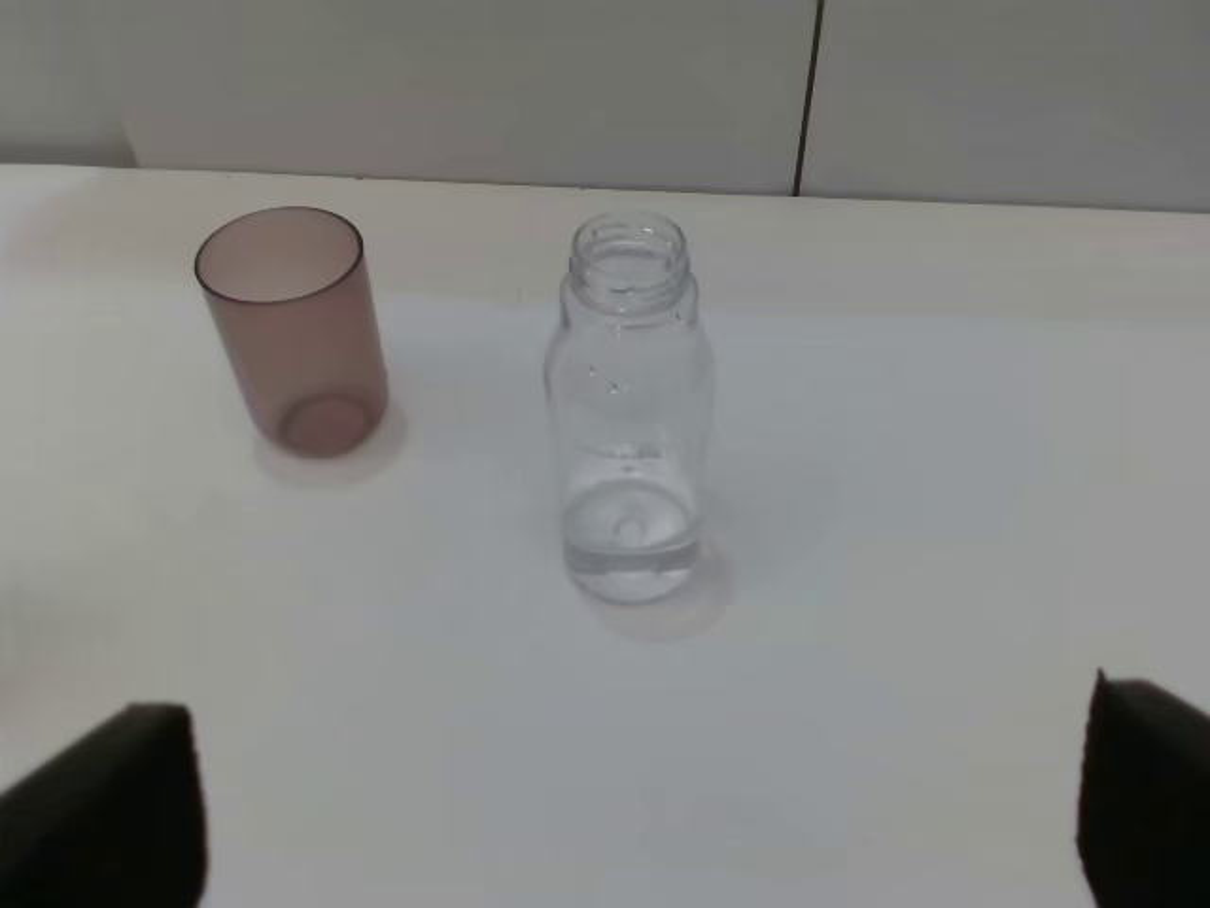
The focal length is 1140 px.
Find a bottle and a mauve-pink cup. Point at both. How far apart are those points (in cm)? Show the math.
Bottle: pixel (632, 405), depth ≈ 40.5 cm
Mauve-pink cup: pixel (293, 331), depth ≈ 47.4 cm
Difference across the image ≈ 14.3 cm
Depth difference = 47.4 - 40.5 = 6.9 cm
Distance = √(difference across the image² + depth difference²) = √(14.3² + 6.9²) = 15.9 cm
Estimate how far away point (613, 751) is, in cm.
42.2
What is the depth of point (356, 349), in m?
0.50
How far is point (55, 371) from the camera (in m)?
0.58
